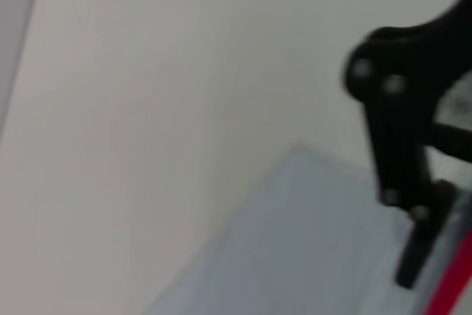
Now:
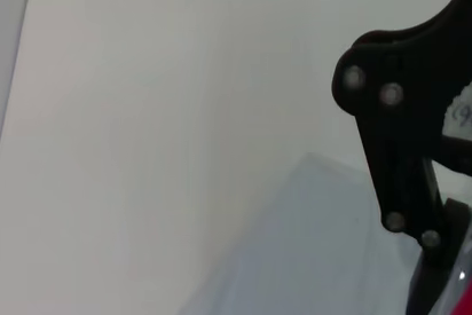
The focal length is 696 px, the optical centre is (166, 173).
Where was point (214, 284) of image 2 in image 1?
[206, 264]
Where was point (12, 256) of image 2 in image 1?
[12, 230]
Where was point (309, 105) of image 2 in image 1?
[305, 99]
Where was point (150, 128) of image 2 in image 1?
[151, 114]
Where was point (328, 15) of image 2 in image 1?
[327, 13]
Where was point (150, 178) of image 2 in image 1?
[149, 161]
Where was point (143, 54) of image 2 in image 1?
[148, 42]
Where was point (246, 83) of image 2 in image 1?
[246, 74]
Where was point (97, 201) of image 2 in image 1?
[97, 181]
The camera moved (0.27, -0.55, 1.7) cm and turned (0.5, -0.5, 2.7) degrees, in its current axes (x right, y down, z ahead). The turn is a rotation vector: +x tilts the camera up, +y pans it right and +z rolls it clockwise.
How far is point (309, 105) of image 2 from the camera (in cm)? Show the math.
Match in image 1: (305, 99)
Lens distortion: small
With the camera's turn undone = (305, 99) rotated by (-0.5, 0.5, -2.7) degrees = (308, 98)
Parallax in y = 98 - 105 = -7 px, too small to triangulate
Depth ≈ 36.8 cm
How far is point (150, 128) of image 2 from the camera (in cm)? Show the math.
Match in image 1: (151, 114)
Lens distortion: small
With the camera's turn undone = (151, 114) rotated by (-0.5, 0.5, -2.7) degrees = (154, 121)
Parallax in y = 121 - 128 = -7 px, too small to triangulate
Depth ≈ 41.9 cm
